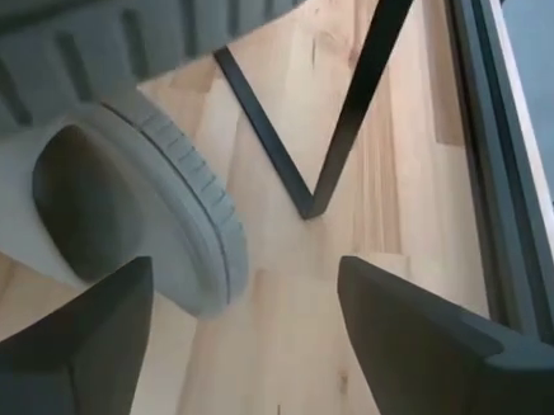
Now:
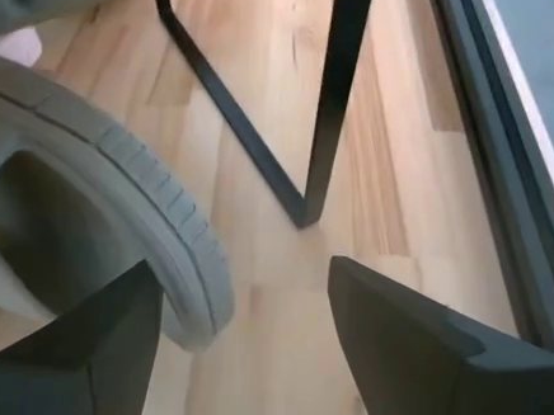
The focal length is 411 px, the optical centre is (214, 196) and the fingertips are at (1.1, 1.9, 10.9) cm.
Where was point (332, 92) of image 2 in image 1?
[357, 94]
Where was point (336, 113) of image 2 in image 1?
[356, 115]
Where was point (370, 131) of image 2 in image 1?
[378, 137]
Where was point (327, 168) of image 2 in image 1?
[339, 166]
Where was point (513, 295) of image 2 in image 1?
[492, 298]
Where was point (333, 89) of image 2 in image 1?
[356, 94]
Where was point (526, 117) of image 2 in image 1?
[522, 140]
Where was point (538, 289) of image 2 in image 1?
[514, 295]
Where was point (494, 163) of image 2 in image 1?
[489, 179]
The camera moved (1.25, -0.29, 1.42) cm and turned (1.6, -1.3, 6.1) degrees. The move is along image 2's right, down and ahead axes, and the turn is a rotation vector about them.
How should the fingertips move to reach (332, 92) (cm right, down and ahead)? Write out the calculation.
In image 1: (357, 94)
Lens distortion: small
With the camera's turn undone = (357, 94) rotated by (-1.6, 1.3, -6.1) degrees = (355, 90)
Disparity in x = 355 − 332 = 23 px
Pixels from centre = 355 − 214 = 141 px
Depth = (focal length × move right − pixels from centre × move ahead) / disparity = (411 × 1.25 − 141 × 1.42) / 23 = (513.75 − 200.22) / 23 = 313.53 / 23 = 13.6 cm
Right of the camera = (x − centre x) × depth / focal length = (332 − 214) × 13.6 / 411 = 3.9 cm
Down from the camera = (y − centre y) × depth / focal length = (92 − 196) × 13.6 / 411 = -3.4 cm
From the fingertips = (right, down, depth) − fingertips = (3.9, -3.4, 13.6) − (1.1, 1.9, 10.9) = (2.8, -5.3, 2.7) cm
Between the fingers? no
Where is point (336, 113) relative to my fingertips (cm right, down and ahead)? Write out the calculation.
In image 1: (356, 115)
Lens distortion: small
With the camera's turn undone = (356, 115) rotated by (-1.6, 1.3, -6.1) degrees = (357, 111)
Disparity in x = 357 − 336 = 21 px
Pixels from centre = 357 − 214 = 143 px
Depth = (focal length × move right − pixels from centre × move ahead) / disparity = (411 × 1.25 − 143 × 1.42) / 21 = (513.75 − 203.06) / 21 = 310.69 / 21 = 14.8 cm
Right of the camera = (x − centre x) × depth / focal length = (336 − 214) × 14.8 / 411 = 4.4 cm
Down from the camera = (y − centre y) × depth / focal length = (113 − 196) × 14.8 / 411 = -3.0 cm
From the fingertips = (right, down, depth) − fingertips = (4.4, -3.0, 14.8) − (1.1, 1.9, 10.9) = (3.3, -4.9, 3.9) cm
Between the fingers? no
